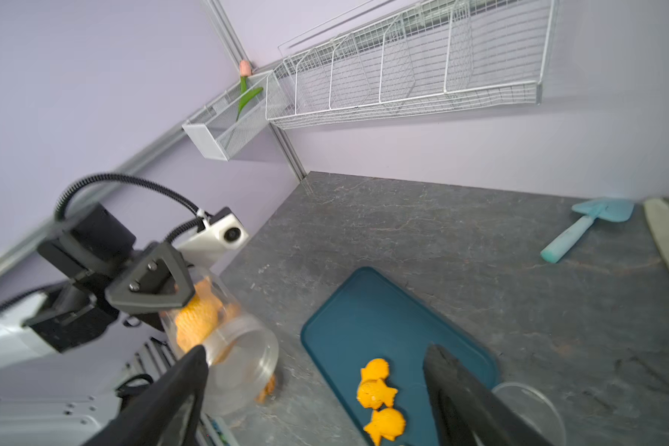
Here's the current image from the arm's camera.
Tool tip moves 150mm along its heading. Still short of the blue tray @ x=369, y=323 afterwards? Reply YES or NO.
YES

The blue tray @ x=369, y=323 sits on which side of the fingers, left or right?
Right

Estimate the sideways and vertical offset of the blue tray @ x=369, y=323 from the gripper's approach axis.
Right by 106mm; down by 313mm

